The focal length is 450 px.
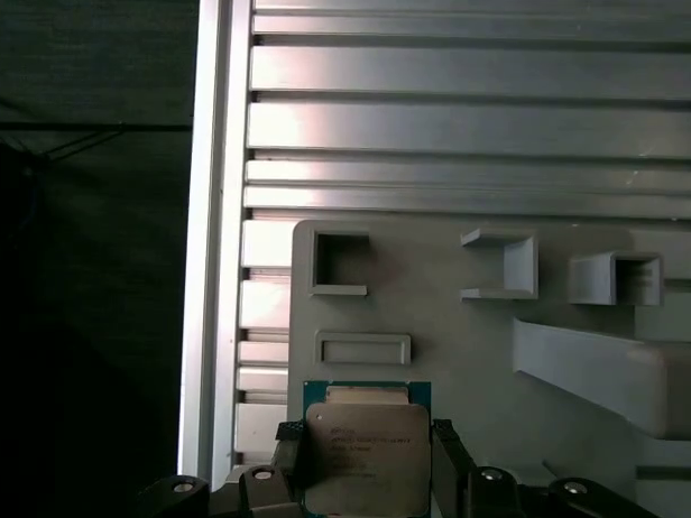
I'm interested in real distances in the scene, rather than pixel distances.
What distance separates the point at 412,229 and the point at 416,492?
0.559ft

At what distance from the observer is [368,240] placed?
0.29 m

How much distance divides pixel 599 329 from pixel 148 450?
115.0cm

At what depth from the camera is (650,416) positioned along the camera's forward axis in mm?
143

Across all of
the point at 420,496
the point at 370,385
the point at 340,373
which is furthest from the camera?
the point at 340,373

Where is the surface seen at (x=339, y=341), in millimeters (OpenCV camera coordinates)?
(-4, 50, 271)

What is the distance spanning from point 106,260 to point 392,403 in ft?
3.86

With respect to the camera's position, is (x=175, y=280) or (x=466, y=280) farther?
(x=175, y=280)

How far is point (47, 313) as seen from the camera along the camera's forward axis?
1.13 m

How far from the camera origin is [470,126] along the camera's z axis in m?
0.30

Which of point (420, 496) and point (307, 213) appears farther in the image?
point (307, 213)

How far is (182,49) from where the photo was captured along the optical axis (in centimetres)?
118.7

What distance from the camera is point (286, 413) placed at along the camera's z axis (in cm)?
28.0

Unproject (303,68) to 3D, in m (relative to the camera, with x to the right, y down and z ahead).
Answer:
(-0.028, -0.128, 0.300)

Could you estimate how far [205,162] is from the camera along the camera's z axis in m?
0.30

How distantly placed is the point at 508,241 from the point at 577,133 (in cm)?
9.9

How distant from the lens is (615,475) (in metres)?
0.27

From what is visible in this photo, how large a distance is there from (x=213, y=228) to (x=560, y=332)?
217 mm

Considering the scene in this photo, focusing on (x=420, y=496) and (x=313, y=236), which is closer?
(x=420, y=496)

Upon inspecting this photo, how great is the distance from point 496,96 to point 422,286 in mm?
137

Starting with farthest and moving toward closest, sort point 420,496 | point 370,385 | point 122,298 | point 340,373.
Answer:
point 122,298, point 340,373, point 370,385, point 420,496

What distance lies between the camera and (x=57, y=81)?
3.914ft

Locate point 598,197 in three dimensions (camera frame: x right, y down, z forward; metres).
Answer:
(0.166, -0.040, 0.292)
